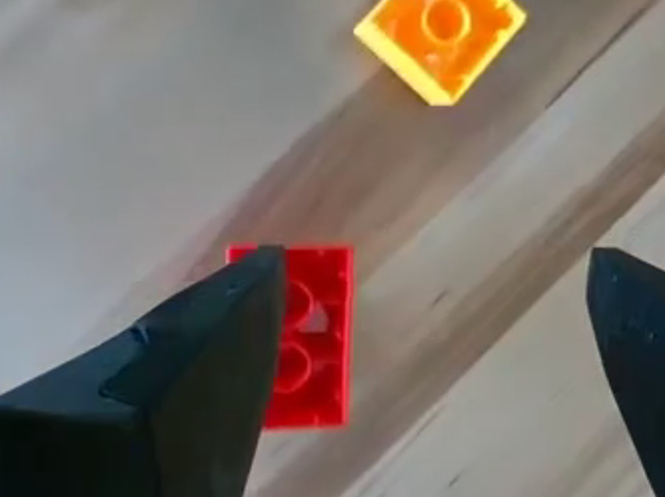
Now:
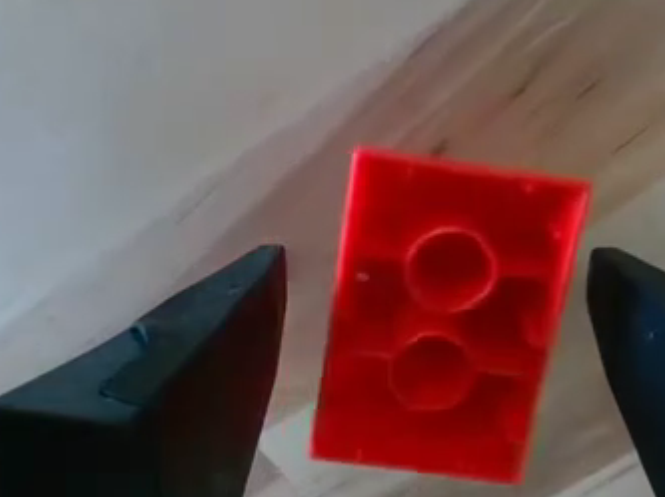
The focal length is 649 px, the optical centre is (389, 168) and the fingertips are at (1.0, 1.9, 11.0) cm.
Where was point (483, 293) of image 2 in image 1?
[307, 317]
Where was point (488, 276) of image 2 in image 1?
[308, 307]
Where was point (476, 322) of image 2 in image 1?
[309, 334]
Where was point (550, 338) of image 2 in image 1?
[346, 339]
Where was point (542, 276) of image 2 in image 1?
[340, 303]
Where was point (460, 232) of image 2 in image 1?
[291, 283]
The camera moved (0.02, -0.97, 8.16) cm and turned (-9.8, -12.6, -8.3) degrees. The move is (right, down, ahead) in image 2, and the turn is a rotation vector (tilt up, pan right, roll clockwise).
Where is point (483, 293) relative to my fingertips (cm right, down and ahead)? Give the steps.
In image 1: (307, 317)
Lens distortion: small
Corrected for the turn = (307, 317) rotated by (9.8, 12.6, 8.3) degrees = (438, 200)
Disparity in y = 200 - 293 = -93 px
Pixels from centre = 200 - 168 = 32 px
Depth = (focal length * move down - pixels from centre * move ahead) / disparity = (649 * (-0.97) - 32 * 8.16) / (-93) = (-629.53 - 261.12) / (-93) = -890.65 / (-93) = 9.6 cm
Right of the camera = (x - centre x) * depth / focal length = (483 - 389) * 9.6 / 649 = 1.4 cm
Down from the camera = (y - centre y) * depth / focal length = (293 - 168) * 9.6 / 649 = 1.8 cm
Offset = (right, down, depth) - fingertips = (1.4, 1.8, 9.6) - (1.0, 1.9, 11.0) = (0.4, -0.1, -1.4) cm
Is that point where the fingertips would close? yes
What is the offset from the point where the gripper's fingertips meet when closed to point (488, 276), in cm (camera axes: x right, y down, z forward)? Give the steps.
In image 1: (308, 307)
Lens distortion: small
Corrected for the turn = (308, 307) rotated by (9.8, 12.6, 8.3) degrees = (441, 191)
Disparity in y = 191 - 276 = -85 px
Pixels from centre = 191 - 168 = 23 px
Depth = (focal length * move down - pixels from centre * move ahead) / disparity = (649 * (-0.97) - 23 * 8.16) / (-85) = (-629.53 - 187.68) / (-85) = -817.21 / (-85) = 9.6 cm
Right of the camera = (x - centre x) * depth / focal length = (488 - 389) * 9.6 / 649 = 1.5 cm
Down from the camera = (y - centre y) * depth / focal length = (276 - 168) * 9.6 / 649 = 1.6 cm
Offset = (right, down, depth) - fingertips = (1.5, 1.6, 9.6) - (1.0, 1.9, 11.0) = (0.5, -0.3, -1.4) cm
Is that point where the fingertips would close? yes
